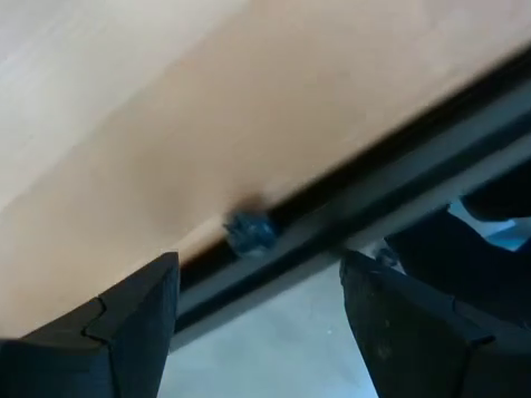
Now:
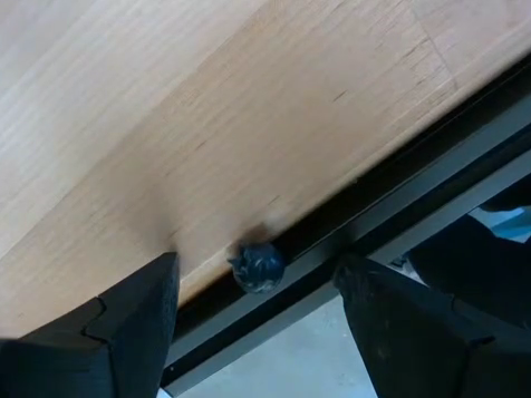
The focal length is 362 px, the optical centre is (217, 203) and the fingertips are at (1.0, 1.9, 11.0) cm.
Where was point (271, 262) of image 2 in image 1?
[264, 229]
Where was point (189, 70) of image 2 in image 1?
[199, 34]
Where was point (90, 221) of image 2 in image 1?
[92, 177]
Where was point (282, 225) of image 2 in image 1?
[277, 198]
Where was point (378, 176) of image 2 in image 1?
[374, 157]
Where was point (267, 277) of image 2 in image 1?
[260, 243]
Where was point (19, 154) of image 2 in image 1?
[30, 105]
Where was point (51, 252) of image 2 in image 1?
[52, 207]
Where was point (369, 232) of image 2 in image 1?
[359, 210]
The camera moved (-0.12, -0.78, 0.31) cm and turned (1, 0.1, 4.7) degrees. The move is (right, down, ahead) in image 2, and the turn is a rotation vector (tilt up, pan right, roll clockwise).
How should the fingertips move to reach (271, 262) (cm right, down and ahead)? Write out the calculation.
Same point in image 1: (264, 229)
Lens distortion: small
Without the rotation = (264, 229) rotated by (-1, -0.1, -4.7) degrees = (266, 231)
Disparity in y = 231 - 262 = -31 px
Pixels from centre = 231 - 203 = 28 px
Depth = (focal length * move down - pixels from centre * move ahead) / disparity = (362 * (-0.78) - 28 * 0.31) / (-31) = (-282.36 - 8.68) / (-31) = -291.04 / (-31) = 9.4 cm
Right of the camera = (x - centre x) * depth / focal length = (271 - 217) * 9.4 / 362 = 1.4 cm
Down from the camera = (y - centre y) * depth / focal length = (262 - 203) * 9.4 / 362 = 1.5 cm
From the fingertips = (right, down, depth) - fingertips = (1.4, 1.5, 9.4) - (1.0, 1.9, 11.0) = (0.4, -0.4, -1.6) cm
Between the fingers? yes
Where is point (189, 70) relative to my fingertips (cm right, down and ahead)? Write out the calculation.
Same point in image 1: (199, 34)
Lens distortion: small
Without the rotation = (199, 34) rotated by (-1, -0.1, -4.7) degrees = (185, 44)
Disparity in y = 44 - 70 = -26 px
Pixels from centre = 44 - 203 = -159 px
Depth = (focal length * move down - pixels from centre * move ahead) / disparity = (362 * (-0.78) - (-159) * 0.31) / (-26) = (-282.36 - (-49.29)) / (-26) = -233.07 / (-26) = 9.0 cm
Right of the camera = (x - centre x) * depth / focal length = (189 - 217) * 9.0 / 362 = -0.7 cm
Down from the camera = (y - centre y) * depth / focal length = (70 - 203) * 9.0 / 362 = -3.3 cm
From the fingertips = (right, down, depth) - fingertips = (-0.7, -3.3, 9.0) - (1.0, 1.9, 11.0) = (-1.7, -5.2, -2.0) cm
Between the fingers? no
